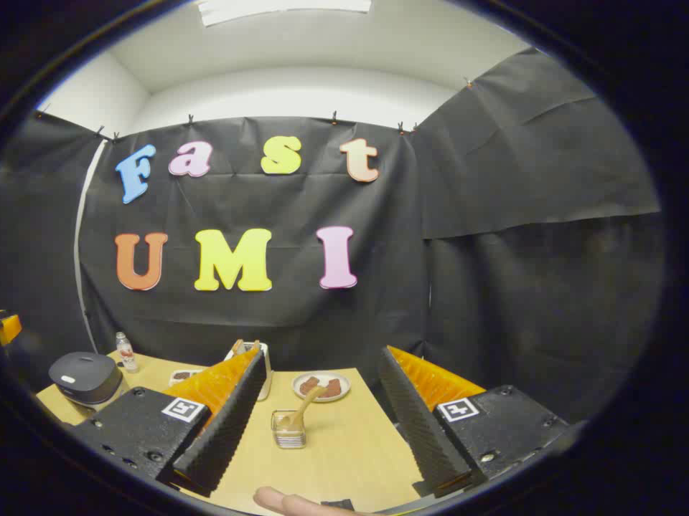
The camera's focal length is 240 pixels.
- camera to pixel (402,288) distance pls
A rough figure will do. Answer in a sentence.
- Looking through the camera, pixel (402,288) is about 106 centimetres away.
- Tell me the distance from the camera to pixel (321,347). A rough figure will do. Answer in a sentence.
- From the lens, pixel (321,347) is about 97 centimetres away.
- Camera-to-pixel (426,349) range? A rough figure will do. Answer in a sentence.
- Relative to the camera, pixel (426,349) sits at a depth of 103 centimetres.
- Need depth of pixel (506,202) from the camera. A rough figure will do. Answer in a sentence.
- From the lens, pixel (506,202) is about 64 centimetres away.
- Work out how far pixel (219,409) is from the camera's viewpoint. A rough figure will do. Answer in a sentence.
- Pixel (219,409) appears at a camera distance of 7 centimetres.
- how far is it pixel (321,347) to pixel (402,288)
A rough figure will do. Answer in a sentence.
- Between pixel (321,347) and pixel (402,288), the distance is 49 centimetres.
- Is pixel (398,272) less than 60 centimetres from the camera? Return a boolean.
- False
